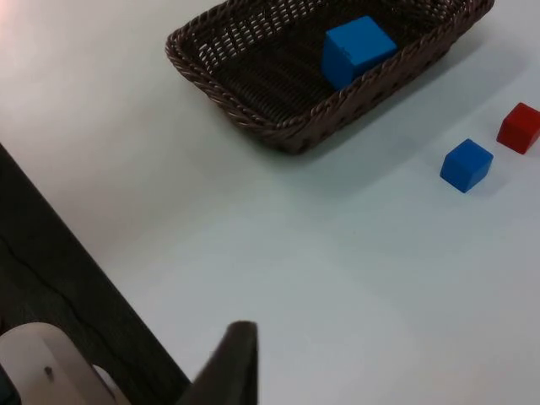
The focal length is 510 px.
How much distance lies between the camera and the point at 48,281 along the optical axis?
54.55 inches

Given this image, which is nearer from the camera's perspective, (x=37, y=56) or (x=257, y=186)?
(x=257, y=186)

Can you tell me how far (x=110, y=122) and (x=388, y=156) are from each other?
0.964 feet

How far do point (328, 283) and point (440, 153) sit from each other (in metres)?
0.18

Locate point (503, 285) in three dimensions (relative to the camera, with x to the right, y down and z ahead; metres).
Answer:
(0.187, 0.055, 0.414)

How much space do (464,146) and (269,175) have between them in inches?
7.05

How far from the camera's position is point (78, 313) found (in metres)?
1.32

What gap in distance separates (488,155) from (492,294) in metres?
0.12

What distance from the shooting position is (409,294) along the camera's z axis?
421mm

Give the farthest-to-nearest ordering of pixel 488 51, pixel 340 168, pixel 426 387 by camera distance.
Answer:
pixel 488 51 → pixel 340 168 → pixel 426 387

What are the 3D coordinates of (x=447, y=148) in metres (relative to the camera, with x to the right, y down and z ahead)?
(0.173, -0.067, 0.502)

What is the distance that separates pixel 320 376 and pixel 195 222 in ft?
0.58

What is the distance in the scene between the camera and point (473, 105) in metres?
0.53

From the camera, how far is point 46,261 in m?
1.43

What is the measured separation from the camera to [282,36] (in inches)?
23.62

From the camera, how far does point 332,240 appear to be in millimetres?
459

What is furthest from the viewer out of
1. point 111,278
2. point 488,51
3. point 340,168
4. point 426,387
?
point 488,51

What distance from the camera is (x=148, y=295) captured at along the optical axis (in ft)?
1.41

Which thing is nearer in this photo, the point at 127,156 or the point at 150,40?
the point at 127,156

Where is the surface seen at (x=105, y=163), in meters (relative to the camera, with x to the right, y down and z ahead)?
(-0.165, -0.054, 0.521)

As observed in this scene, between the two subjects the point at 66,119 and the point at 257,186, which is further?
the point at 66,119

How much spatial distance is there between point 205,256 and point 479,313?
0.746ft

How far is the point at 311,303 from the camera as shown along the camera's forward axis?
16.51 inches
